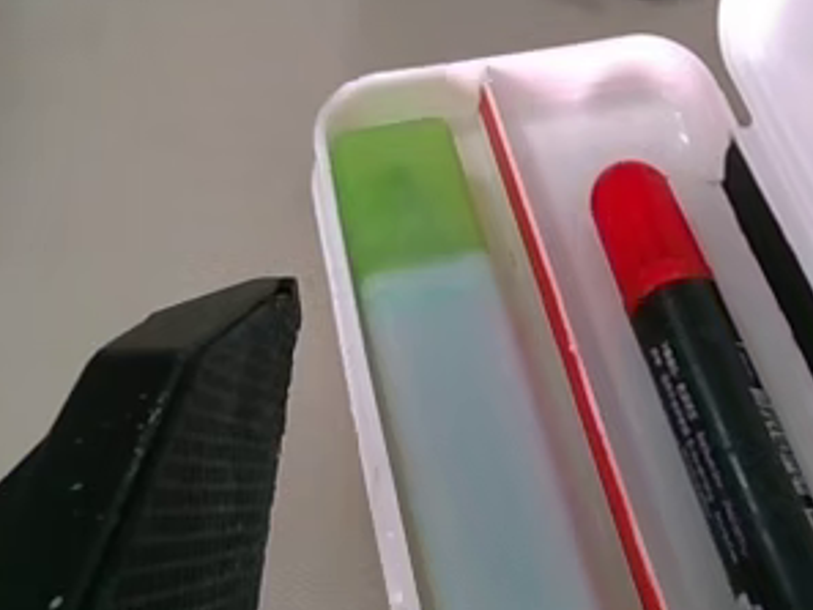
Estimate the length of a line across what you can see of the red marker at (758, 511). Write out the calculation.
True size: about 1.7 cm
Edge pixels: (712, 531), (808, 490)
Apparent size = sqrt((808 - 712)^2 + (531 - 490)^2) = 104 px
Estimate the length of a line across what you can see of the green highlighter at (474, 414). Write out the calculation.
True size: about 2.5 cm
Edge pixels: (393, 439), (534, 397)
Apparent size = sqrt((534 - 393)^2 + (439 - 397)^2) = 147 px
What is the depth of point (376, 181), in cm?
21.0
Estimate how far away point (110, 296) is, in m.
0.215
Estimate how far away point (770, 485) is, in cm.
17.7
